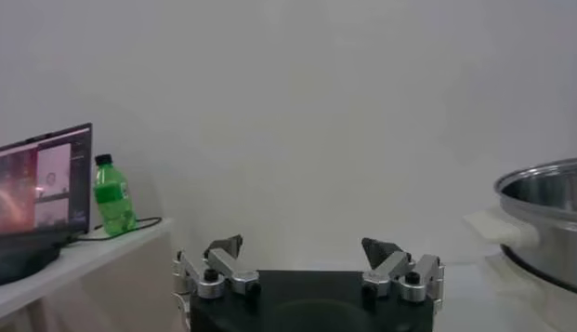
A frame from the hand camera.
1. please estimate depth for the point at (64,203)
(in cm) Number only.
70.8
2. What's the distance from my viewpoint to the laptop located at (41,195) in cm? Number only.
74.5
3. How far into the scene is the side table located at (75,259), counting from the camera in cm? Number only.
50.6
